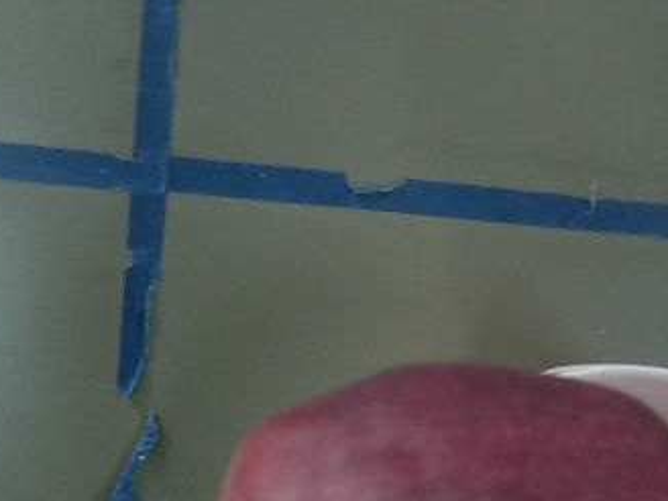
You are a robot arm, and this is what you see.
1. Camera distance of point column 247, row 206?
~26.8 cm
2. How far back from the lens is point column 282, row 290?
~27.1 cm
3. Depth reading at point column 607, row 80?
~27.2 cm
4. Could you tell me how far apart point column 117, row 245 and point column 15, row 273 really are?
~2.9 cm
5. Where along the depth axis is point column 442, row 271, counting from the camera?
~27.4 cm
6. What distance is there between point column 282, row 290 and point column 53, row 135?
~7.4 cm
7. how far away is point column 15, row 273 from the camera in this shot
~26.6 cm
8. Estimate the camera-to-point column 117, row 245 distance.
~26.7 cm
